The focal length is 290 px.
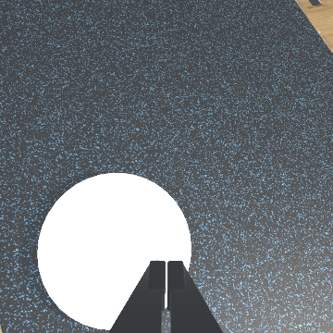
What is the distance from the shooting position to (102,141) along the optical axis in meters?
0.483

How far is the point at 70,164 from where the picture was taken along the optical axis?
0.456 m

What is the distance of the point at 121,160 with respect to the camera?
0.478 meters

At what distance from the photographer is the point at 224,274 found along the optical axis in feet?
1.467

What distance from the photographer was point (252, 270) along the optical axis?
1.507 feet

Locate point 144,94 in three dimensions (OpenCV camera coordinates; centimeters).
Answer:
(-4.0, -13.3, 53.8)

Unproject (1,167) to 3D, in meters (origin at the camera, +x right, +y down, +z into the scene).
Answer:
(-0.247, 0.001, 0.430)

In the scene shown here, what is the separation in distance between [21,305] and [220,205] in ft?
1.055

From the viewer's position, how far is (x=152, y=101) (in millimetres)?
536

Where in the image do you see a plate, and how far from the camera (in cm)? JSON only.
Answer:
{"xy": [108, 244], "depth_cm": 42.0}

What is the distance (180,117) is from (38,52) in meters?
0.283

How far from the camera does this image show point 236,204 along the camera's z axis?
0.496 metres

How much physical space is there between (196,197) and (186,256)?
10.3cm

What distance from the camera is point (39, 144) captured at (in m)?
0.457
